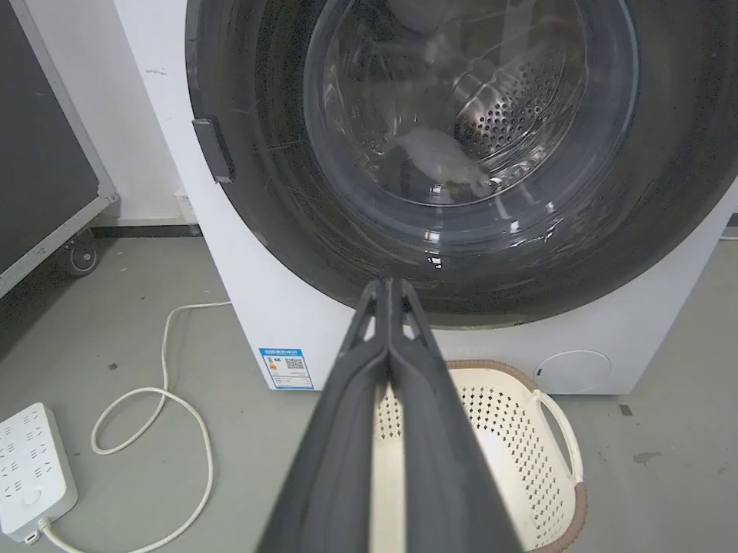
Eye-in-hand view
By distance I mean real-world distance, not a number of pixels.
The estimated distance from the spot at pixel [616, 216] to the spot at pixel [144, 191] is 46.7in.
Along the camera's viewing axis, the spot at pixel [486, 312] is 17.6in out.
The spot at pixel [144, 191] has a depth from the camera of 43.7in.
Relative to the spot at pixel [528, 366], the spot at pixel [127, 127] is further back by 16.7in.
